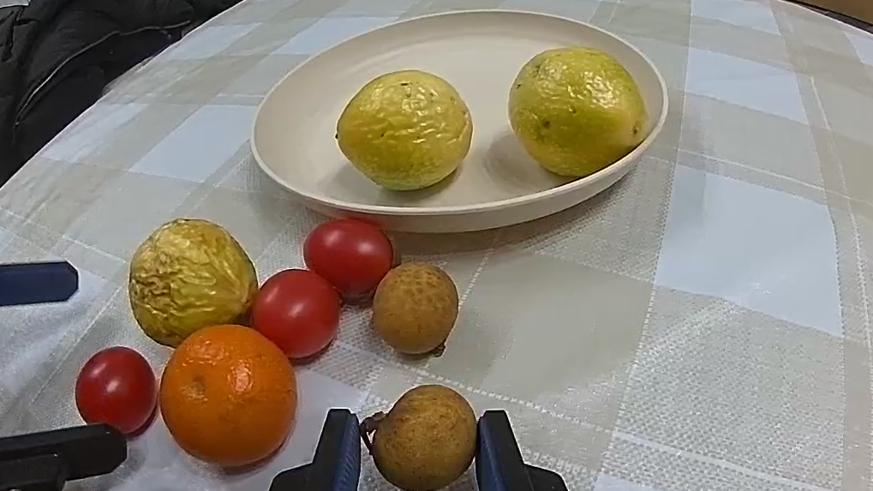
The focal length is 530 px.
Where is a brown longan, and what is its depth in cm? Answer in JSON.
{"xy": [423, 437], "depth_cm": 11.5}
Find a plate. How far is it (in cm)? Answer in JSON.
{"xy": [306, 120], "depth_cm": 26.7}
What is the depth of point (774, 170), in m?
0.209
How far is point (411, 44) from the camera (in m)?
0.309
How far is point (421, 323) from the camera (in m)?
0.160
